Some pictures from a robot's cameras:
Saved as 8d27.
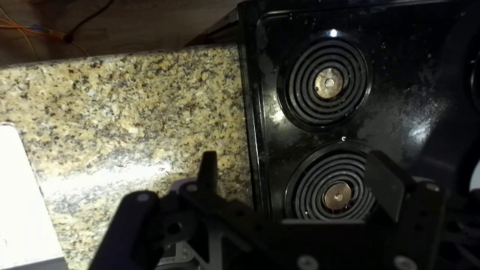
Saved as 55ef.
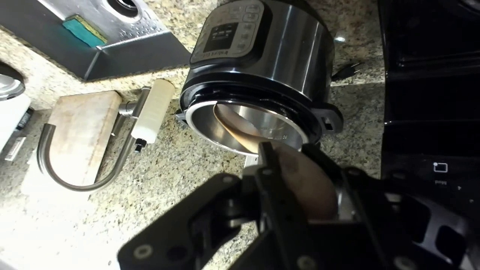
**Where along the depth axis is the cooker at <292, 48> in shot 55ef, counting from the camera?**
approx. 37.4 centimetres

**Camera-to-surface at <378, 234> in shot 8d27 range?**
approx. 9.2 centimetres

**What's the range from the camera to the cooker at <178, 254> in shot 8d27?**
approx. 45.4 centimetres

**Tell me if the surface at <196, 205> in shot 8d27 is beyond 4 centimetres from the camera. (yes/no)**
yes

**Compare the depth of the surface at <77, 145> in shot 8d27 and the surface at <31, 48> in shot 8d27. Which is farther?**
the surface at <31, 48> in shot 8d27

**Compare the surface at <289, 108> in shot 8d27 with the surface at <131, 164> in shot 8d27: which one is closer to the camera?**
the surface at <289, 108> in shot 8d27

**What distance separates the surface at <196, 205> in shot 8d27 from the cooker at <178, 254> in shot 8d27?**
approx. 40.0 centimetres

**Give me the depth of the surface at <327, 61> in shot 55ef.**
approx. 43.1 centimetres

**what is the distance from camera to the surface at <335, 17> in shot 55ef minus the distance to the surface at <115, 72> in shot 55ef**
approx. -42.9 centimetres

